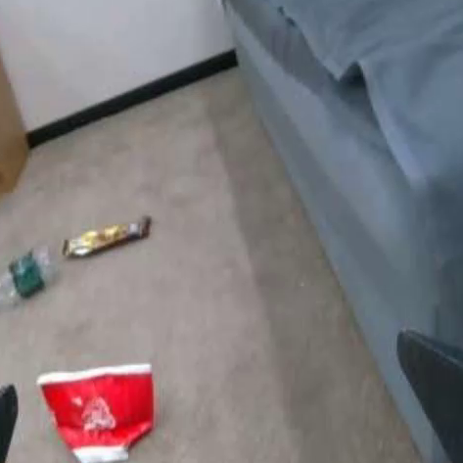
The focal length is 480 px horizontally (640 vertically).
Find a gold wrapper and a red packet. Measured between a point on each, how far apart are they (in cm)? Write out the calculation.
Gold wrapper: at (112, 236), depth ≈ 106.9 cm
Red packet: at (102, 407), depth ≈ 64.7 cm
Offset across the image ≈ 21.2 cm
Depth offset = 106.9 - 64.7 = 42.2 cm
Total distance = √(offset across the image² + depth offset²) = √(21.2² + 42.2²) = 47.2 cm
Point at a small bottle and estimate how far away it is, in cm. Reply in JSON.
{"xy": [29, 273], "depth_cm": 100.2}
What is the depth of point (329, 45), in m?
0.513
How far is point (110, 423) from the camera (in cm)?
65.0
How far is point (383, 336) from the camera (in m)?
0.521
